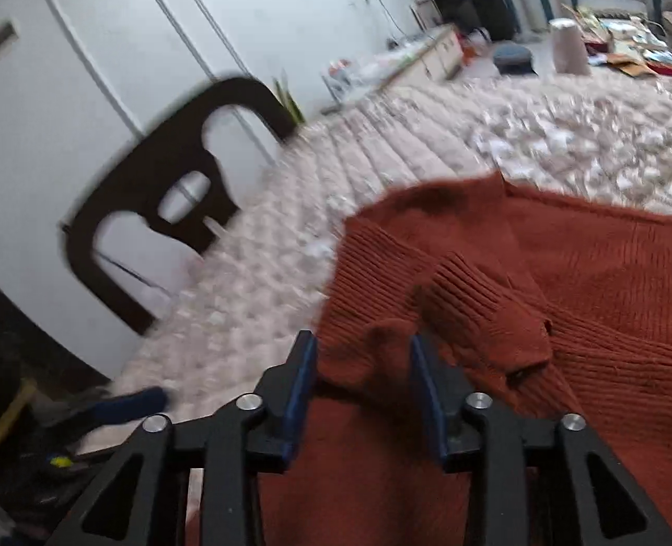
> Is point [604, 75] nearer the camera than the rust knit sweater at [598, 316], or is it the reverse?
the rust knit sweater at [598, 316]
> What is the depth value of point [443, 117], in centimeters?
32.1 centimeters
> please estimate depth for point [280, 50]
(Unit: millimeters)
1446 millimeters
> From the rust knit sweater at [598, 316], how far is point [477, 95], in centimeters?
31.9 centimeters
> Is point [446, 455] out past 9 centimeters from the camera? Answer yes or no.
no
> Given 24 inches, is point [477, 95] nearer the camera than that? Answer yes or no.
yes
